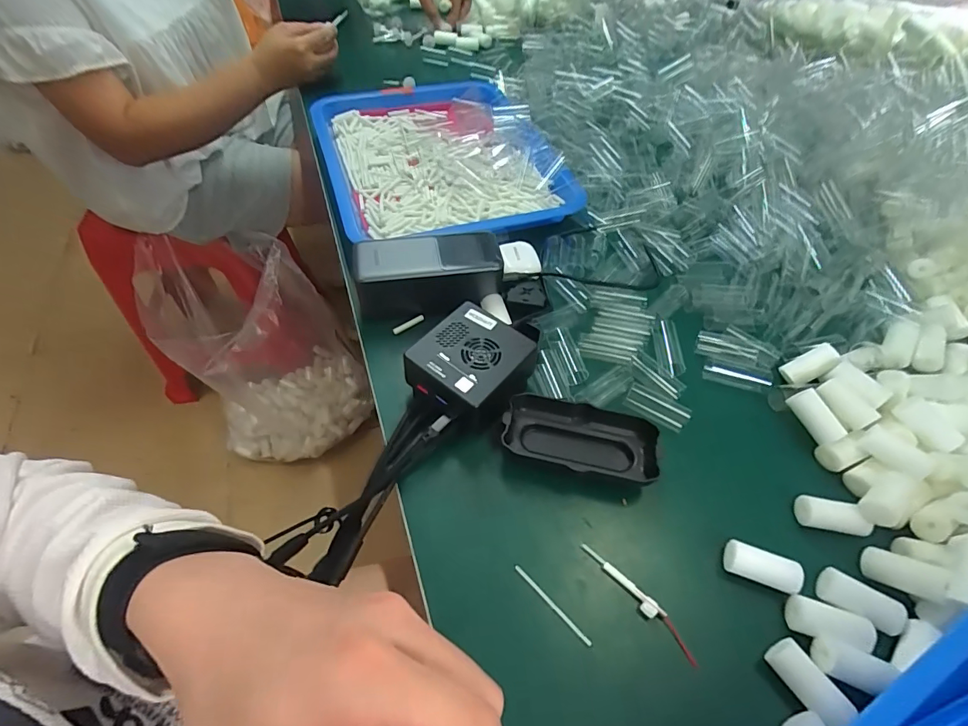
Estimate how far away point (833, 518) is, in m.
0.303
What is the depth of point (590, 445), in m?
0.326
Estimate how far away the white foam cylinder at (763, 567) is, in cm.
29.1
